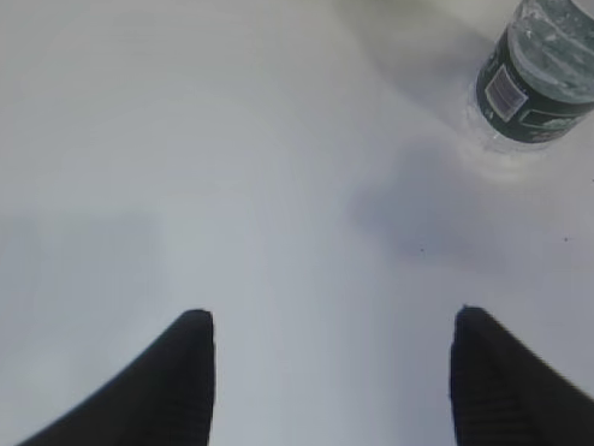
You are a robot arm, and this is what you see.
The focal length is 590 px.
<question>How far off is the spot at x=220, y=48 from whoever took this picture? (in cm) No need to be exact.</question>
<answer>36</answer>
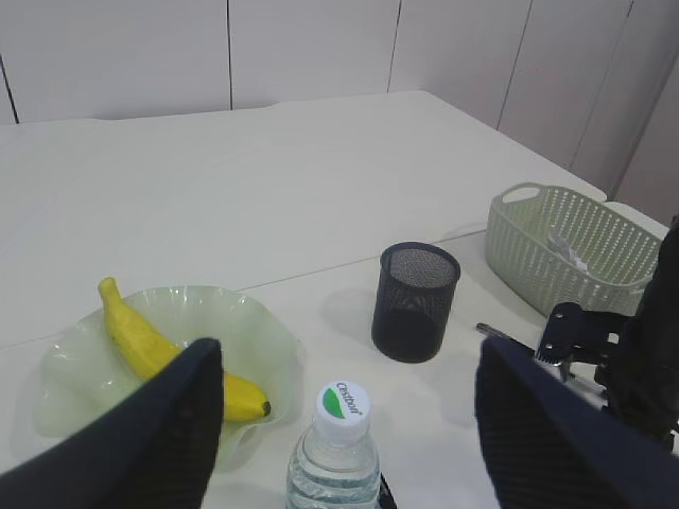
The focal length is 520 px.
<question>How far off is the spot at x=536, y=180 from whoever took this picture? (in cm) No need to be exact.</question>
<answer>95</answer>
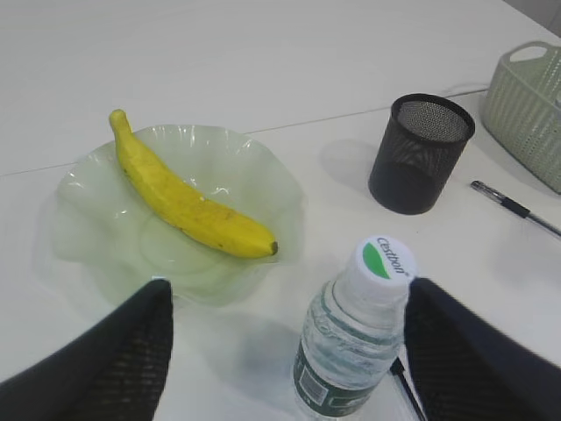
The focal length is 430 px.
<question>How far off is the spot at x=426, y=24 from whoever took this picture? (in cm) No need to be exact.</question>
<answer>81</answer>
